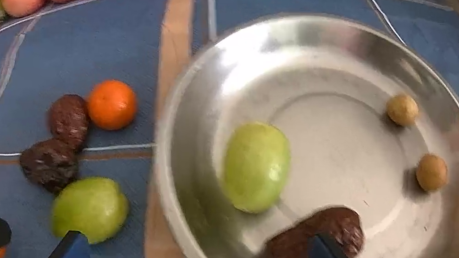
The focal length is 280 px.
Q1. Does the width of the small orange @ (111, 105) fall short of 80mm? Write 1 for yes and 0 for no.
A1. 1

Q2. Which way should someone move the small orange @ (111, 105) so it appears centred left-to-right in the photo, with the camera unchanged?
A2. right

